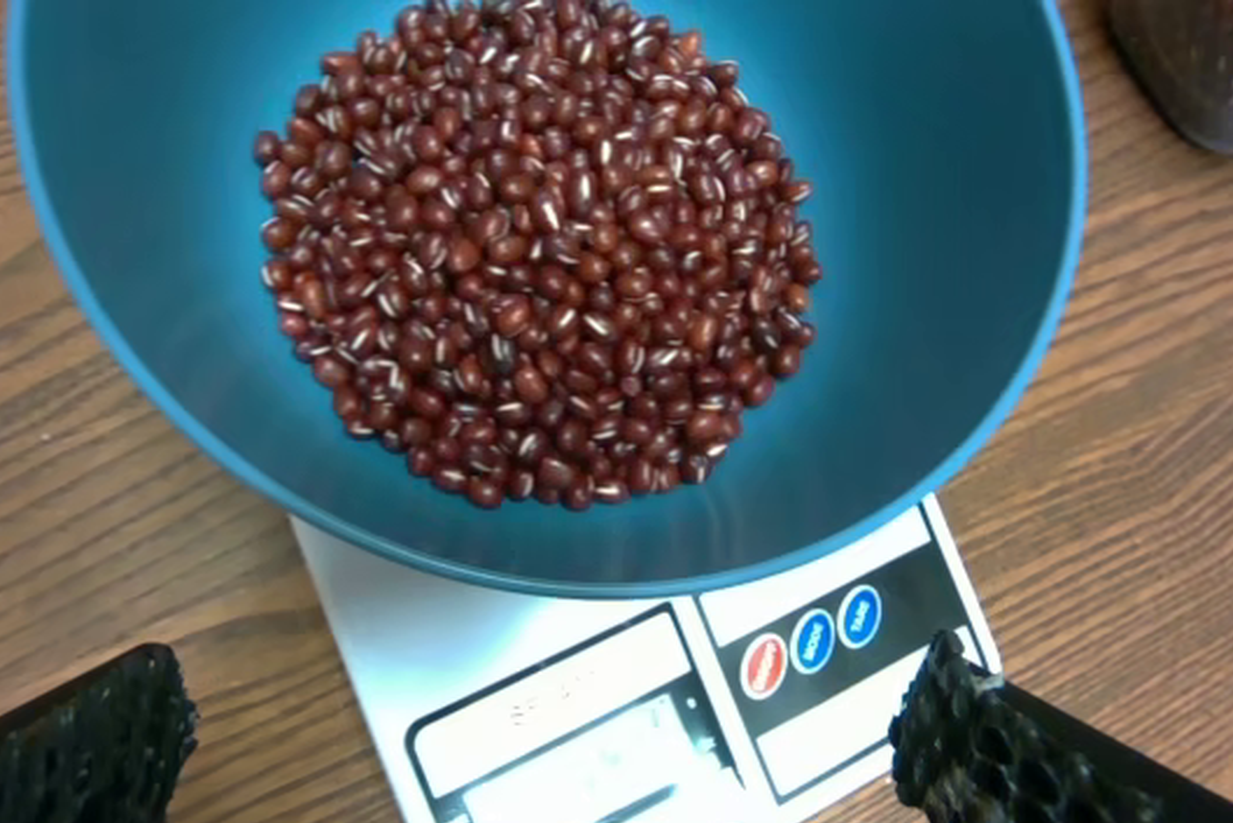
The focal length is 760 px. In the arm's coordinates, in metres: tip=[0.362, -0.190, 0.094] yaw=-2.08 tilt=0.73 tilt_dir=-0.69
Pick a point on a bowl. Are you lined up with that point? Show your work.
Bowl: pixel (917, 94)
Where the gripper would land if lowered straight down: (500, 660)
Offset right in the image ≈ 0.078 m
Offset up in the image ≈ 0.113 m
Image right, in the arm's axes = (cos(yaw), sin(yaw)) = (cos(-2.08), sin(-2.08)) = (-0.487, -0.873)
Image up, in the arm's axes = (-sin(yaw), cos(yaw)) = (0.873, -0.487)
Move = offset right * image right + offset up * image up = 0.078 * (-0.487, -0.873) + 0.113 * (0.873, -0.487) = (0.061, -0.123) m
Goal = tip + move = (0.362, -0.190) + (0.061, -0.123) = (0.423, -0.313) m
Distance to move = sqrt(0.061^2 + (-0.123)^2) = 0.137 m
Lined up (within 0.02 m)? 0.137 >= 0.02, so no
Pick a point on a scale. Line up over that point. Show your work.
Scale: pixel (667, 719)
Where the gripper would land if lowered straight down: (500, 660)
Offset right in the image ≈ 0.040 m
Offset up in the image ≈ -0.013 m
Image right, in the arm's axes = (cos(yaw), sin(yaw)) = (cos(-2.08), sin(-2.08)) = (-0.487, -0.873)
Image up, in the arm's axes = (-sin(yaw), cos(yaw)) = (0.873, -0.487)
Move = offset right * image right + offset up * image up = 0.040 * (-0.487, -0.873) + (-0.013) * (0.873, -0.487) = (-0.031, -0.029) m
Goal = tip + move = (0.362, -0.190) + (-0.031, -0.029) = (0.331, -0.219) m
Distance to move = sqrt((-0.031)^2 + (-0.029)^2) = 0.042 m
Lined up already (within 0.02 m)? 0.042 >= 0.02, so no
